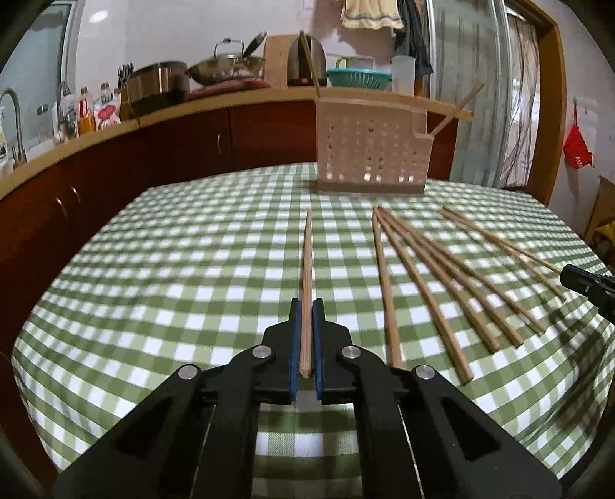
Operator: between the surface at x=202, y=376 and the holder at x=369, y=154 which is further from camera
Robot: holder at x=369, y=154
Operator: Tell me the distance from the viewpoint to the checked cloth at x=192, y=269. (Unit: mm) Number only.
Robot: 215
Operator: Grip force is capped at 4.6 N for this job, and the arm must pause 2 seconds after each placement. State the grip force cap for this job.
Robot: 4.6 N
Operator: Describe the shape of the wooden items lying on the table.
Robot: Long, thin and straight
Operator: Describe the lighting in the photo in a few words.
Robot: Bright and fairly even
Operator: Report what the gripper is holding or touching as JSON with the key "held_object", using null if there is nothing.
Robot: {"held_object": "wooden stick"}
